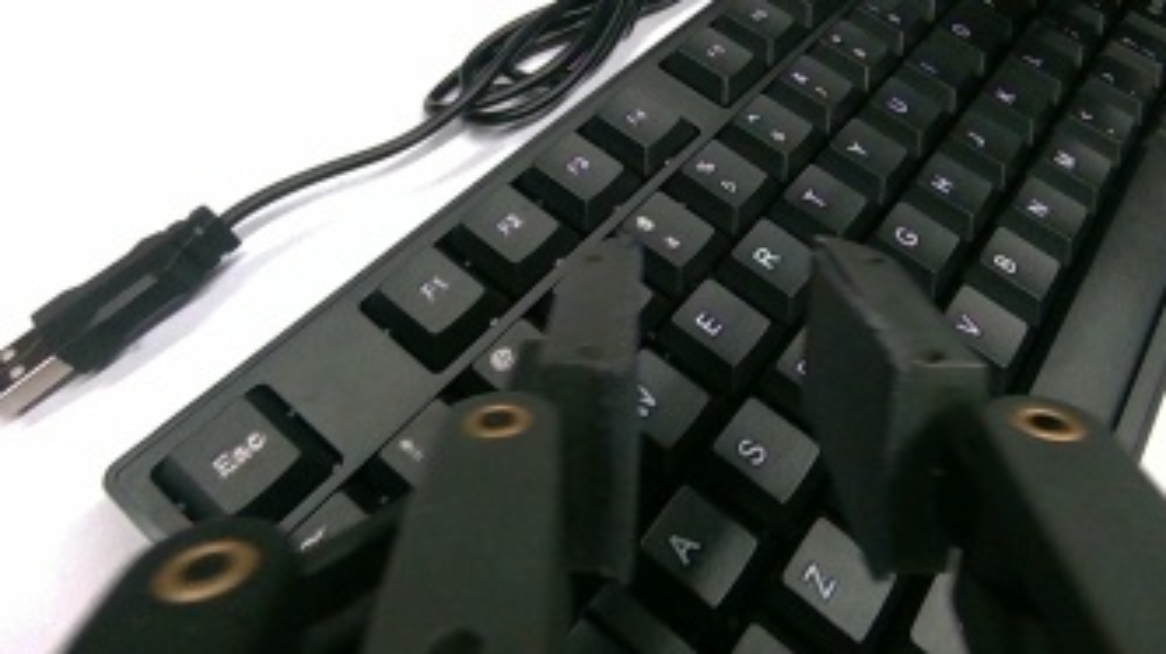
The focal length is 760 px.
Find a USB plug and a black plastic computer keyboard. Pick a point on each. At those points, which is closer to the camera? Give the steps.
USB plug: pixel (103, 313), depth ≈ 13.2 cm
Black plastic computer keyboard: pixel (971, 99), depth ≈ 18.7 cm
Compare the depths: 13.2 < 18.7
Closer to the camera: USB plug
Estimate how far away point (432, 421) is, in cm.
11.8
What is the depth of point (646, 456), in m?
0.122
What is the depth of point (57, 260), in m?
0.148
